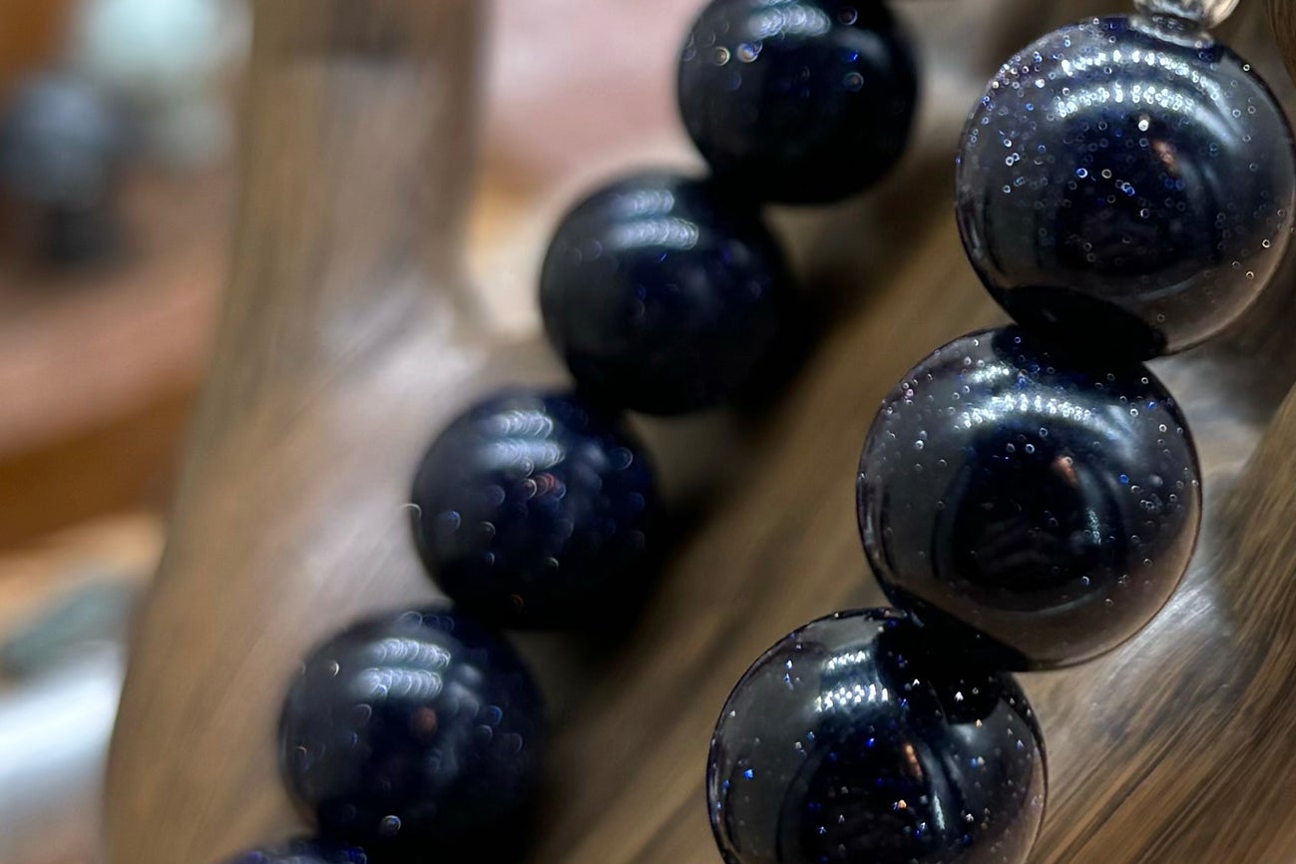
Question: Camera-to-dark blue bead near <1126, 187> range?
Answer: Looks like 94 mm.

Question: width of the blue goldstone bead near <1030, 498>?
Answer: Close to 12 mm.

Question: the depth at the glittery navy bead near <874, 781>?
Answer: Looks like 94 mm.

